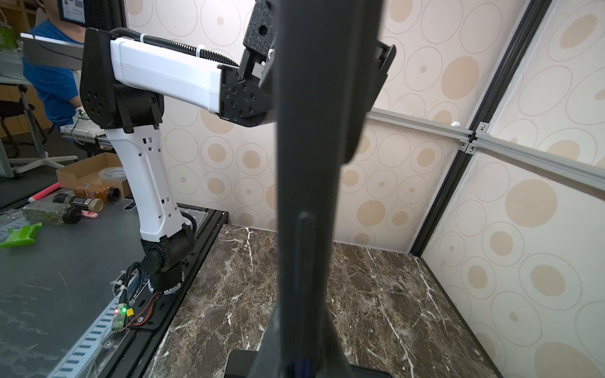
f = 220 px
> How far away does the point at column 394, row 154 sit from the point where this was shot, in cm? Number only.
70.6
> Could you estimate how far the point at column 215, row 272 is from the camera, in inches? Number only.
21.7
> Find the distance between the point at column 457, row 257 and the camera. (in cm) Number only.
67.8
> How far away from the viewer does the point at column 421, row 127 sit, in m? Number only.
0.646
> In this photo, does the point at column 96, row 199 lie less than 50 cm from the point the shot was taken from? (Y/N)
N
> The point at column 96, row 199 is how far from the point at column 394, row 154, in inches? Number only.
36.3
